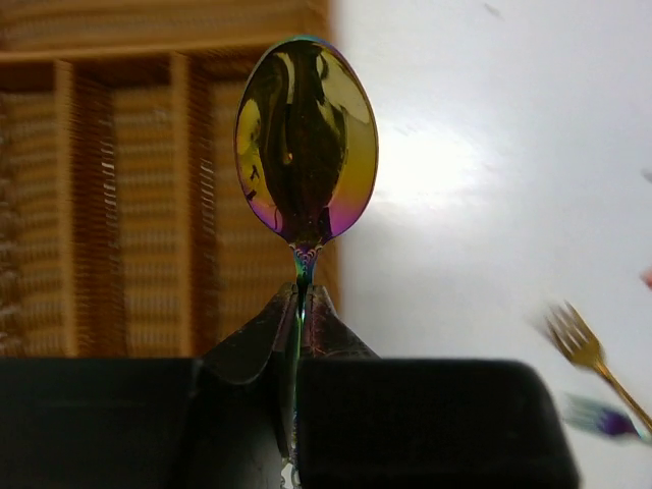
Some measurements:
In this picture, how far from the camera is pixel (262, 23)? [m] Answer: 0.302 m
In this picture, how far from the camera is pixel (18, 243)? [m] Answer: 0.338 m
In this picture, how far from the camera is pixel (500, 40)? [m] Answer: 0.294 m
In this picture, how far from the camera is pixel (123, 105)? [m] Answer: 0.321 m
